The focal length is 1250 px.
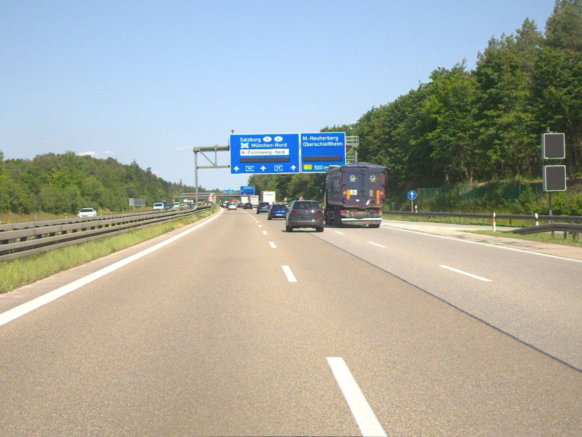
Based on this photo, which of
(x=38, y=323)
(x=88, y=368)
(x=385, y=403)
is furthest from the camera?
(x=38, y=323)

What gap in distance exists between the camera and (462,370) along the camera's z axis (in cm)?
1114

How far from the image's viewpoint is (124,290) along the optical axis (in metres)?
20.6

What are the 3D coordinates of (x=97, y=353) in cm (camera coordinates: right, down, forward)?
(-191, 131, 1228)

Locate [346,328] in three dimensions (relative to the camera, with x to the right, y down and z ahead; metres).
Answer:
(0.66, 1.30, 14.82)

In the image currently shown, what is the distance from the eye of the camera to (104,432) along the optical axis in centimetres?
812

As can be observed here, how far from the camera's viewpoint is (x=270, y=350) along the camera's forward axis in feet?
41.3

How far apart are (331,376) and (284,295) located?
892cm

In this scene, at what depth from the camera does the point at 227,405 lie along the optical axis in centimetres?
929

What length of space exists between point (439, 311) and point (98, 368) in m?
6.97

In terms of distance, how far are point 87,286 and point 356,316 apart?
22.4 ft

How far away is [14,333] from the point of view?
14.1 m

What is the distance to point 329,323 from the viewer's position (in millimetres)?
15388

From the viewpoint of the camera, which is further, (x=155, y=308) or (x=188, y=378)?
(x=155, y=308)

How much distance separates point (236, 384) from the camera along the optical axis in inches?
411

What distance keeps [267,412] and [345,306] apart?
8605mm

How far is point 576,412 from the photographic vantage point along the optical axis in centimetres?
907

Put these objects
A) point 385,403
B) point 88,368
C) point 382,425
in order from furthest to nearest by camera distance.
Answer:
point 88,368
point 385,403
point 382,425

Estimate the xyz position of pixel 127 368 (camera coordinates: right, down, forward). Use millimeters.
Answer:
(-1473, 1335, 11204)

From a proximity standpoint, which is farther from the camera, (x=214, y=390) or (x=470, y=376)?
(x=470, y=376)

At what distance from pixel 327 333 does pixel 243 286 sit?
7709mm

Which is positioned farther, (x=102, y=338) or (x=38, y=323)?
(x=38, y=323)

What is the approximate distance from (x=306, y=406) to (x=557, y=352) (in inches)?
166
